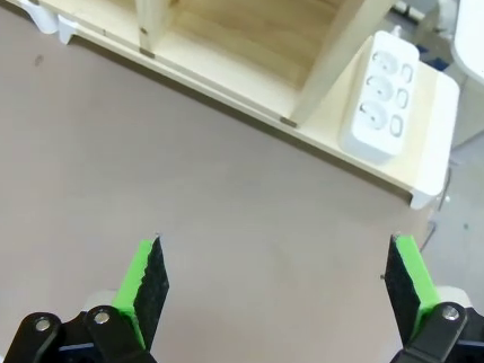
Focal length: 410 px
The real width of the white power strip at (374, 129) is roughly 79 millimeters.
